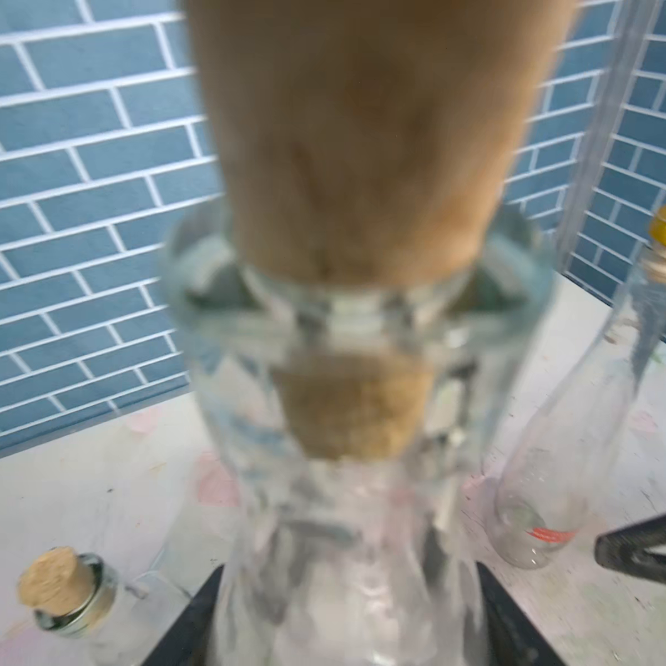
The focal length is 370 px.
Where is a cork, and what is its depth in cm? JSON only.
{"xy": [56, 584], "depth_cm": 15.8}
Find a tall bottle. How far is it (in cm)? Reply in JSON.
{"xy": [556, 470], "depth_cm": 28.5}
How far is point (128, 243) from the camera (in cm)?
46.2
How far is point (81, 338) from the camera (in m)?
0.516
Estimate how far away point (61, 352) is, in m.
0.519
